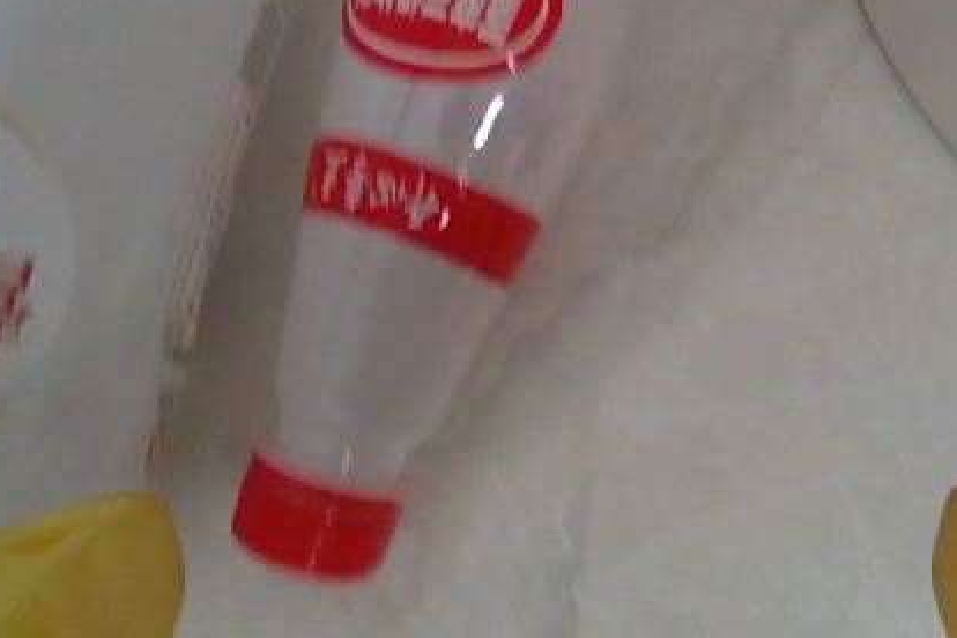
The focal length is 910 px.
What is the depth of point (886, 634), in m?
0.183
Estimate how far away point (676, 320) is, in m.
0.197
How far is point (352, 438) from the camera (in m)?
0.158
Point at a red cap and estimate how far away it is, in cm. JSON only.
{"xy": [317, 530], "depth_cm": 15.8}
